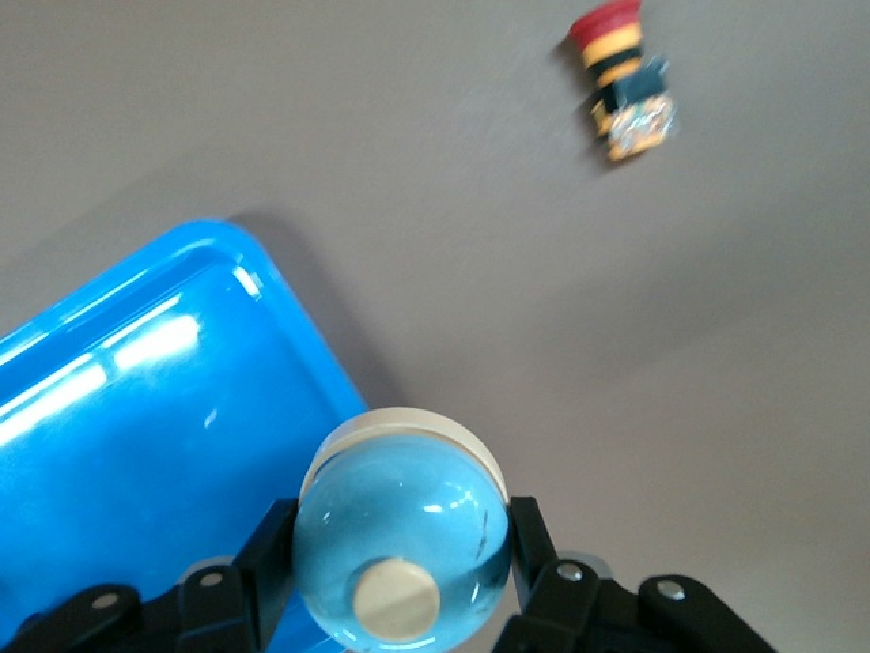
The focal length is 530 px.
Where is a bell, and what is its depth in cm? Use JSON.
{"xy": [401, 544], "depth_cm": 11.9}
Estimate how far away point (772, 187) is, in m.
0.32
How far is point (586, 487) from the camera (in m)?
0.34
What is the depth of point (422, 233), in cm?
31.6
